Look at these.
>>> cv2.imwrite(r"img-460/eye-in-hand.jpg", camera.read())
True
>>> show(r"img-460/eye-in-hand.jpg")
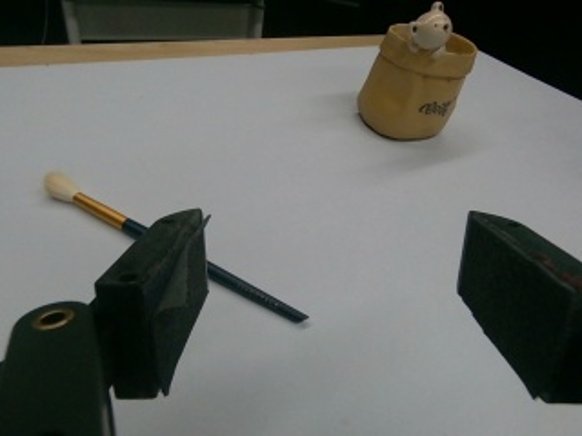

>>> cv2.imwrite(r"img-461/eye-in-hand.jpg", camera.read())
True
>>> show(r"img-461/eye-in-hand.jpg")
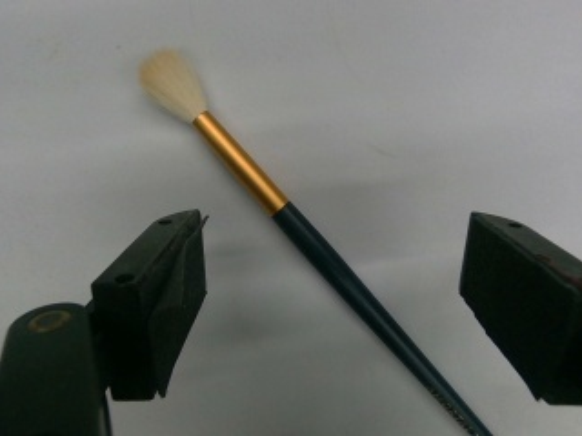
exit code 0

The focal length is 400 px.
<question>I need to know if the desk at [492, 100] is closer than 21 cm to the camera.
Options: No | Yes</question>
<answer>Yes</answer>
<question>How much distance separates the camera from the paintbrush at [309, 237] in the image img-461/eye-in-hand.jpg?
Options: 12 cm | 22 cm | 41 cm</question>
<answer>12 cm</answer>
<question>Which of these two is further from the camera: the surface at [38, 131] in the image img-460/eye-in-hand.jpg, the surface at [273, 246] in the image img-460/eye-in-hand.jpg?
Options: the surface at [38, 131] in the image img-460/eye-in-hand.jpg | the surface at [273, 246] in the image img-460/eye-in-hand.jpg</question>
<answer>the surface at [38, 131] in the image img-460/eye-in-hand.jpg</answer>
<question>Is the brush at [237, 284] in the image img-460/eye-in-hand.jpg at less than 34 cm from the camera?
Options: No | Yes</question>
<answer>Yes</answer>
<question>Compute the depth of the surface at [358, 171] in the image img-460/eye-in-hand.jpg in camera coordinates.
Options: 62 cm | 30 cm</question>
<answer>30 cm</answer>
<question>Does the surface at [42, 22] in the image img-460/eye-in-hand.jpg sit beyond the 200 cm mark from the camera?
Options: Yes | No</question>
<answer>No</answer>
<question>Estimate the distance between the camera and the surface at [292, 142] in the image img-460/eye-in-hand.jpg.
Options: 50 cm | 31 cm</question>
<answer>31 cm</answer>
